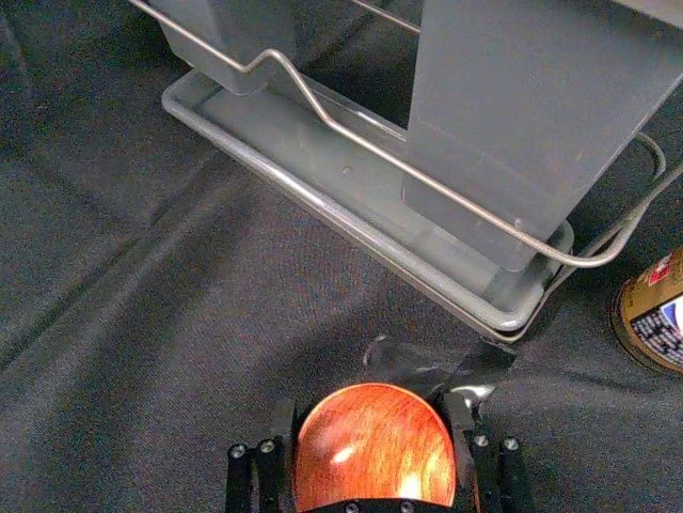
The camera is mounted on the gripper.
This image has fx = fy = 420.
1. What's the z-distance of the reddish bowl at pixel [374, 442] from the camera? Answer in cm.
It's 16 cm away.
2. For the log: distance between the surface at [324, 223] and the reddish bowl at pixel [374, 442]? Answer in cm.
Estimated: 11 cm.
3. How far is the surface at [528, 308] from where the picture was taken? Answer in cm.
Maybe 18 cm.
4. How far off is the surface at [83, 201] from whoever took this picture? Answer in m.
Somewhere near 0.24 m.
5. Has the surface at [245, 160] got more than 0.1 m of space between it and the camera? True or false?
True
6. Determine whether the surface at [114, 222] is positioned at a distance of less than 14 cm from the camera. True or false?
False
